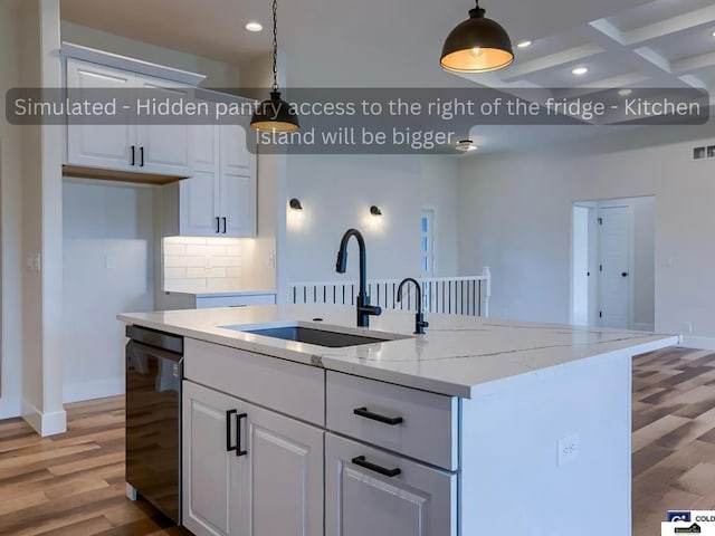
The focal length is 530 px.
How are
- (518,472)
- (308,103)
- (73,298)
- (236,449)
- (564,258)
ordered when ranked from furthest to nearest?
1. (564,258)
2. (308,103)
3. (73,298)
4. (236,449)
5. (518,472)

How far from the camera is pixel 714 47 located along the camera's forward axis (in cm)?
528

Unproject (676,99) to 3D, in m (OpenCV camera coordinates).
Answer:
(4.04, -2.13, 6.70)

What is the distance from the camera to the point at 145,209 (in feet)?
15.7

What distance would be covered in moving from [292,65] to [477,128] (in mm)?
3419

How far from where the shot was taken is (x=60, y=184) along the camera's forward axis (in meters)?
3.70

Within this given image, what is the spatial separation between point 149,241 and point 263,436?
3487 millimetres

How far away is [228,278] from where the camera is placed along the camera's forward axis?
514 centimetres

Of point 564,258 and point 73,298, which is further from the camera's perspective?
point 564,258

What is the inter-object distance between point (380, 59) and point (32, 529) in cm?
443

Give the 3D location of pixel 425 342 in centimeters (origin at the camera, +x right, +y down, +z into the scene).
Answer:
(23, 25, 179)

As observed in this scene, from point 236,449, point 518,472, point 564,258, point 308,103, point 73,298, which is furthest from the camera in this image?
point 564,258

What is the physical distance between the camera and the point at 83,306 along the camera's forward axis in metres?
4.46

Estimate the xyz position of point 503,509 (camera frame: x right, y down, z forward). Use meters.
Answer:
(0.37, 0.61, 1.34)

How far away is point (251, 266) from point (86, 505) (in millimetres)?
2726

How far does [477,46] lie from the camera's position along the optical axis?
7.42ft

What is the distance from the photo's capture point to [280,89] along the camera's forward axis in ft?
15.9

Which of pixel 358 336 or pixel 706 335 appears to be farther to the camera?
pixel 706 335

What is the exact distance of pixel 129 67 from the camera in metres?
4.10

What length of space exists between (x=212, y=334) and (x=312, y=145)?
592 centimetres

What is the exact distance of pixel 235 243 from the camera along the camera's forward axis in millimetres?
5156

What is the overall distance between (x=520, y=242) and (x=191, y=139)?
6303 millimetres
